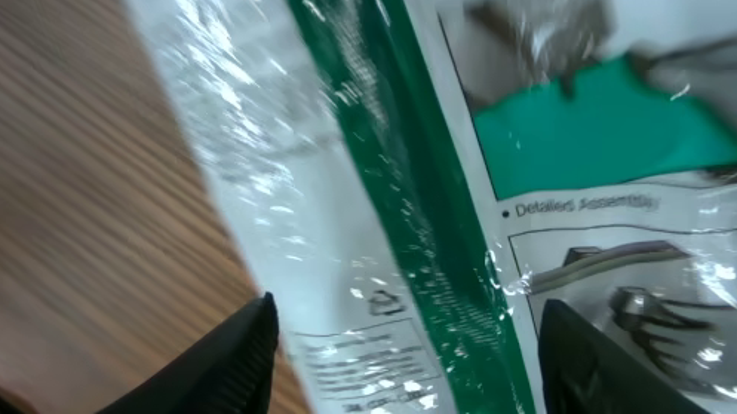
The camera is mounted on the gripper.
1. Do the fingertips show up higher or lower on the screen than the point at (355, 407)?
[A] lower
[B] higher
B
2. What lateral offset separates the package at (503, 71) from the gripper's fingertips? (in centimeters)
right: 2.0 centimeters
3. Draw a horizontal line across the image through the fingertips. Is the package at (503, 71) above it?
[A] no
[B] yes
B
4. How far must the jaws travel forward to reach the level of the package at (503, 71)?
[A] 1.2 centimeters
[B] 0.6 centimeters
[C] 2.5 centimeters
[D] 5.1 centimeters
C
